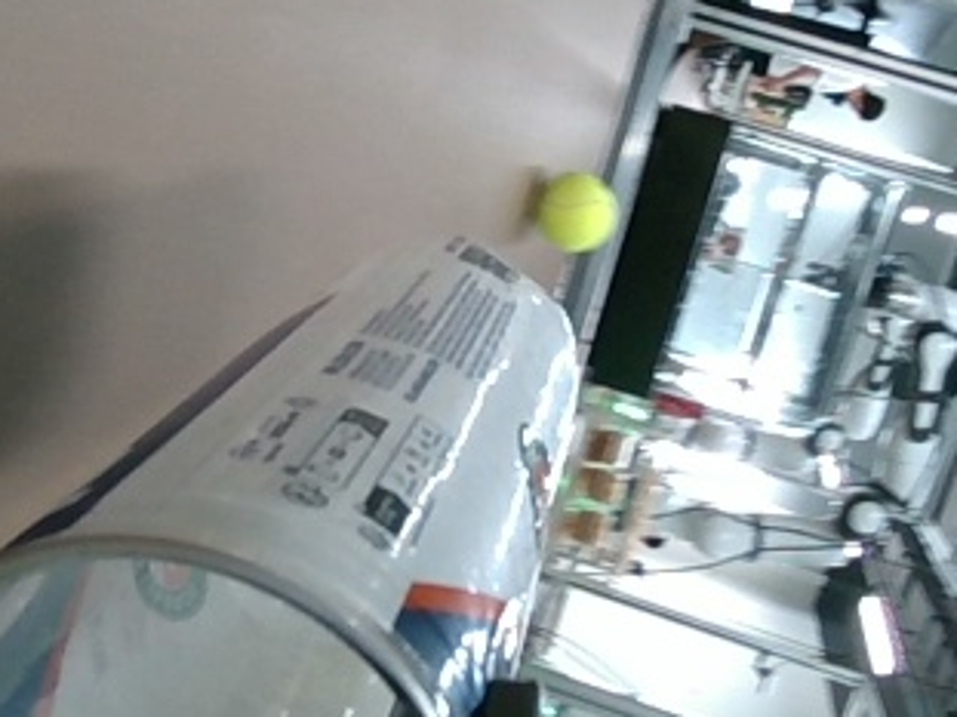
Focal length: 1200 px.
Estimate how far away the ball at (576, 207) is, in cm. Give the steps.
Actual size ~ 6.5 cm
Opposite edges: (576, 173), (576, 250)
Size in pixels = 250 - 173 = 77 px
Distance = focal length * actual size / size in pixels = 1200 * 6.5 / 77 = 101.3 cm
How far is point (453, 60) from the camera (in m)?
0.606
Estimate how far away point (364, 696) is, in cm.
20.7
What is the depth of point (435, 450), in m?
0.181
